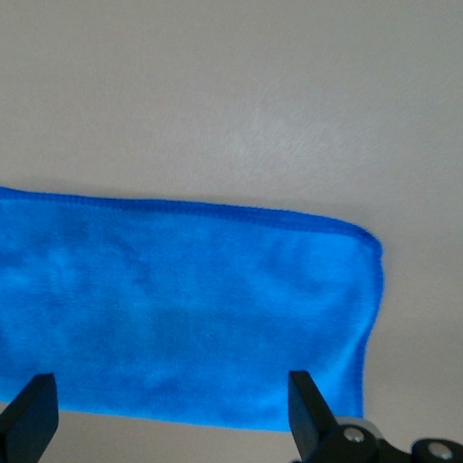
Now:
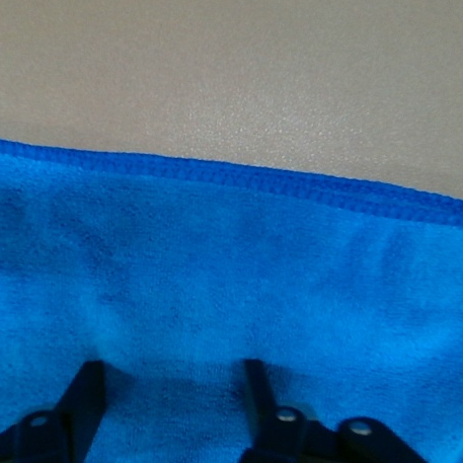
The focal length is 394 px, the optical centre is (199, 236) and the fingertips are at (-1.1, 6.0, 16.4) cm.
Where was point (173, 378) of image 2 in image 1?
[176, 326]
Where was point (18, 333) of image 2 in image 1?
[86, 304]
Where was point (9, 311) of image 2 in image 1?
[81, 291]
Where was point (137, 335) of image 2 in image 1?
[155, 302]
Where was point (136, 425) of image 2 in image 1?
[155, 354]
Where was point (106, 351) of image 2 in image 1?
[136, 312]
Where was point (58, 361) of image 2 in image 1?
[108, 319]
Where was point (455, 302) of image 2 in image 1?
[337, 277]
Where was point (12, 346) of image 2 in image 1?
[83, 311]
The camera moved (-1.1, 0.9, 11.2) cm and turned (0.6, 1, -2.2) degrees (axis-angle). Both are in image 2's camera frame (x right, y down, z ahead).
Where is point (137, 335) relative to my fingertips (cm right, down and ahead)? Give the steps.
In image 1: (155, 302)
Lens distortion: small
Without the rotation = (155, 302) rotated by (-0.6, -1, 2.2) degrees = (145, 305)
Parallax in y = 305 - 335 = -30 px
Pixels from centre = 305 - 236 = 69 px
Depth = (focal length · move down - pixels from centre · move ahead) / parallax = (394 · 0.9 - 69 · 11.2) / (-30) = (354.6 - 772.8) / (-30) = -418.2 / (-30) = 13.9 cm
Right of the camera = (x - centre x) · depth / focal length = (137 - 199) · 13.9 / 394 = -2.2 cm
Down from the camera = (y - centre y) · depth / focal length = (335 - 236) · 13.9 / 394 = 3.5 cm
Offset = (right, down, depth) - fingertips = (-2.2, 3.5, 13.9) - (-1.1, 6.0, 16.4) = (-1.1, -2.5, -2.5) cm
If I closed now, would that point be between the fingertips? no
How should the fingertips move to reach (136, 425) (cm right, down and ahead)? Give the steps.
In image 1: (155, 354)
Lens distortion: small
Without the rotation = (155, 354) rotated by (-0.6, -1, 2.2) degrees = (143, 357)
Parallax in y = 357 - 425 = -68 px
Pixels from centre = 357 - 236 = 121 px
Depth = (focal length · move down - pixels from centre · move ahead) / parallax = (394 · 0.9 - 121 · 11.2) / (-68) = (354.6 - 1355.2) / (-68) = -1000.6 / (-68) = 14.7 cm
Right of the camera = (x - centre x) · depth / focal length = (136 - 199) · 14.7 / 394 = -2.4 cm
Down from the camera = (y - centre y) · depth / focal length = (425 - 236) · 14.7 / 394 = 7.1 cm
Offset = (right, down, depth) - fingertips = (-2.4, 7.1, 14.7) - (-1.1, 6.0, 16.4) = (-1.3, 1.1, -1.7) cm
If I closed now, would that point be between the fingertips? yes
